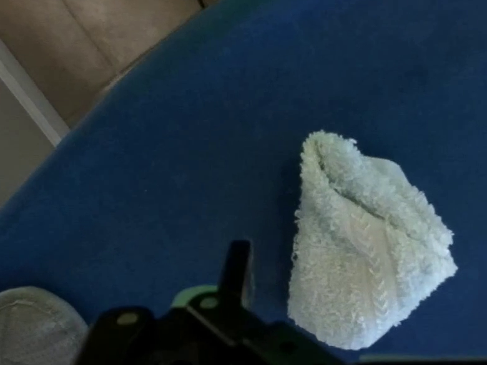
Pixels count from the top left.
Operator: From this photo, how wide is the white towel?
A. 5.4 cm
B. 7.7 cm
Robot: B
Operator: From this vantage point, how far off is the white towel?
A. 10.7 cm
B. 5.3 cm
C. 21.7 cm
Robot: C
